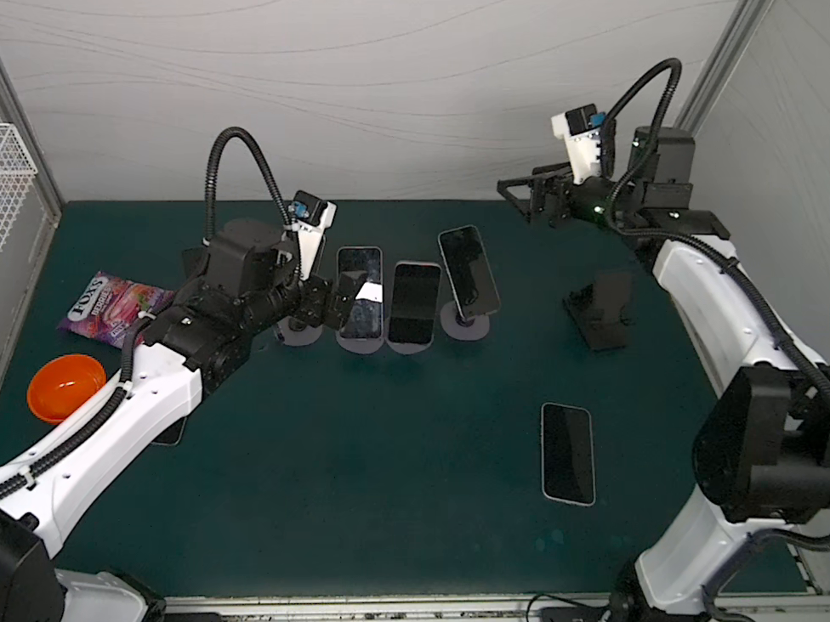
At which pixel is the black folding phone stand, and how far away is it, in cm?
(207, 260), 59.1 cm
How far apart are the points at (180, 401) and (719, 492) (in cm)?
45.8
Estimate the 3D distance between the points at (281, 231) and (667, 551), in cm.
51.1
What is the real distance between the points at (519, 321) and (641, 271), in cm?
41.0
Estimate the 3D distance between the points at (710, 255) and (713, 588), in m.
0.326
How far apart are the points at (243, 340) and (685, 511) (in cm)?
45.9
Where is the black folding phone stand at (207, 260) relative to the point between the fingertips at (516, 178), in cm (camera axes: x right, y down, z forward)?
-37.8, 11.5, -27.9
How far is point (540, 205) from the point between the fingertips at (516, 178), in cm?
9.6
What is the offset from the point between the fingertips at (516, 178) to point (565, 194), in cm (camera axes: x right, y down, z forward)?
3.3, 3.2, -9.5
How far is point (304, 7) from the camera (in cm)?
95.2
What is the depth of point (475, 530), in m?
0.847
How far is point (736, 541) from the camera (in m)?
0.547
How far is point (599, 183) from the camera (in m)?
0.780
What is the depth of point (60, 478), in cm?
44.6
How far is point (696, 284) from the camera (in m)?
0.590
